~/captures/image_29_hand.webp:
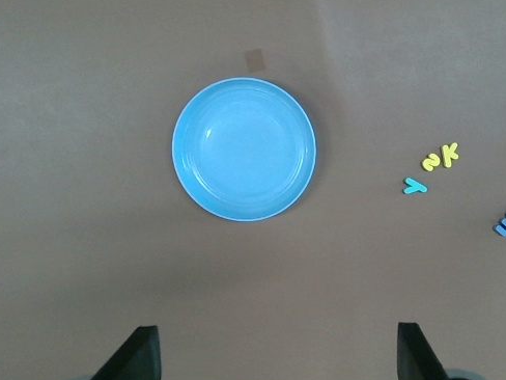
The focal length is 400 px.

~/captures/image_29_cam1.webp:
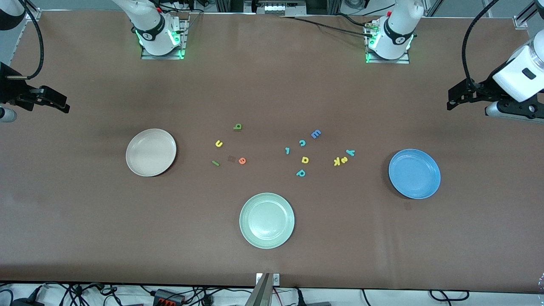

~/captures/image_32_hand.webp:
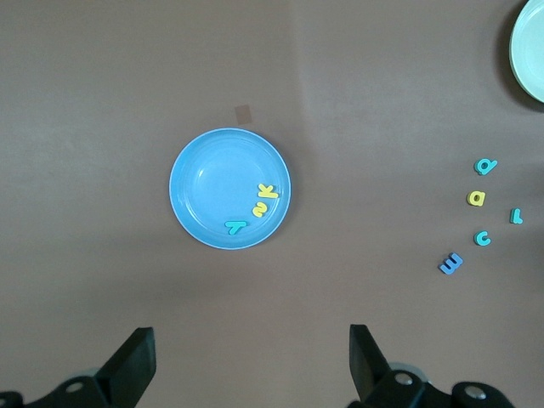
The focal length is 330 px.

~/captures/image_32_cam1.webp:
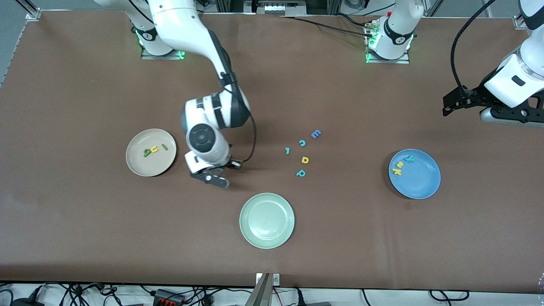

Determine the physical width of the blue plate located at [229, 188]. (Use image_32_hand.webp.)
Approximately 19.9 centimeters.
